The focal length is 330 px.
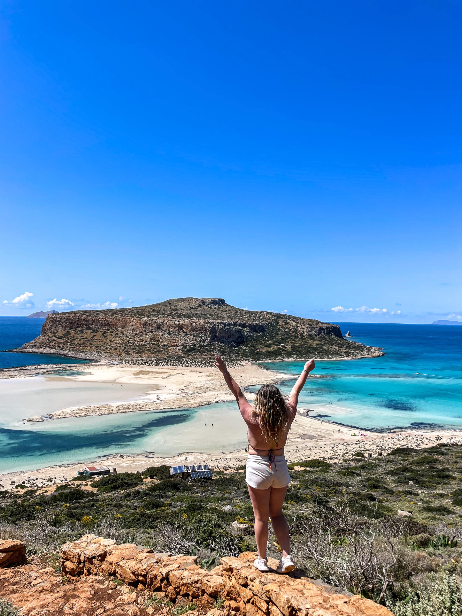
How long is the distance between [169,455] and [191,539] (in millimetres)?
13267

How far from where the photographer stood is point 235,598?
2949 millimetres

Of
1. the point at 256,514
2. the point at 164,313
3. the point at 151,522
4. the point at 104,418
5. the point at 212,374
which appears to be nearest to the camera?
the point at 256,514

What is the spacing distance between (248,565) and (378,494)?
34.2 ft

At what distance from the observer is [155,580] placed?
3584mm

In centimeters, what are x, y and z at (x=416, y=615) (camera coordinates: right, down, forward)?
(164, 272, 292)

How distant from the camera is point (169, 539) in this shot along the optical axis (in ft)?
18.2

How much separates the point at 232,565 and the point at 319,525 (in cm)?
400

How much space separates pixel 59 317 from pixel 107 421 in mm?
58438

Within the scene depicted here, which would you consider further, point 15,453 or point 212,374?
point 212,374

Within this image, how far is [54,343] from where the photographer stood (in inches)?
2712

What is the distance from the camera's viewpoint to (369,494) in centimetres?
1117

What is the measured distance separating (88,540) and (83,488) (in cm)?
1029

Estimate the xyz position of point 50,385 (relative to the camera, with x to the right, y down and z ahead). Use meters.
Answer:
(-20.48, 8.75, 37.41)

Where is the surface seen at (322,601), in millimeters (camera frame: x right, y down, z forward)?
(722, 2307, 2590)

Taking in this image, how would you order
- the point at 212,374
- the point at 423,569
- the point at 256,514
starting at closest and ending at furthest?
the point at 256,514
the point at 423,569
the point at 212,374

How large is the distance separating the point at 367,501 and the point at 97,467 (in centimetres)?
1251

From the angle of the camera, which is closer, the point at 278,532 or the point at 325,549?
the point at 278,532

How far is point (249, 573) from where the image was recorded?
9.78 feet

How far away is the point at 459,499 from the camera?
1047cm

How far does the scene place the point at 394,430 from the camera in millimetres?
24609

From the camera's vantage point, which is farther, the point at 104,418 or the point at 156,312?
the point at 156,312

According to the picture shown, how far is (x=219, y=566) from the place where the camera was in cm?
352
